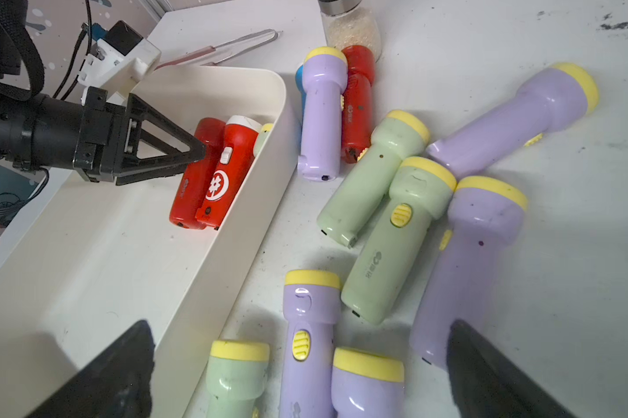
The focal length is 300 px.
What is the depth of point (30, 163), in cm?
23.7
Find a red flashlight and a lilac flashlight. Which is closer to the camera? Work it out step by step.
Red flashlight: pixel (242, 129), depth ≈ 32.4 cm
Lilac flashlight: pixel (312, 287), depth ≈ 21.5 cm
Depths: 21.5 < 32.4
Closer to the camera: lilac flashlight
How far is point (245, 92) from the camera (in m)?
0.361
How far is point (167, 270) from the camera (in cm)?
32.5
